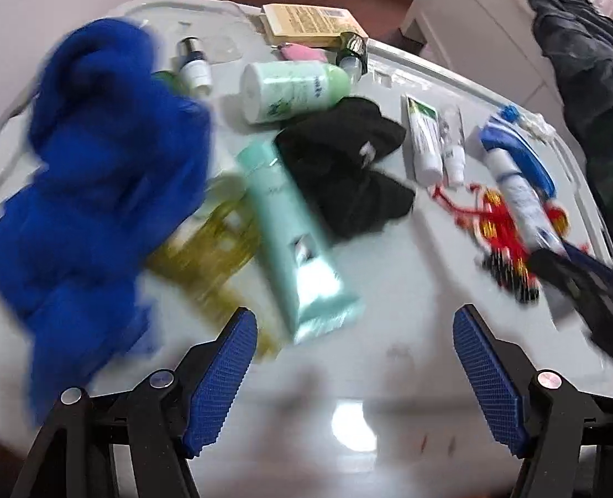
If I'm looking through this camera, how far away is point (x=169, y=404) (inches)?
Approximately 2.9 in
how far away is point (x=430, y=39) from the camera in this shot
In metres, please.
Approximately 0.969 m
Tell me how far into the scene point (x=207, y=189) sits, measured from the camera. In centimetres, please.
Approximately 16.6 cm
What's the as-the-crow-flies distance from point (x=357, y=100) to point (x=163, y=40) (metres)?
Approximately 0.206 m
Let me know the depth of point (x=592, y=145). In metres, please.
Approximately 0.374 m
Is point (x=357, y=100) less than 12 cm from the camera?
No
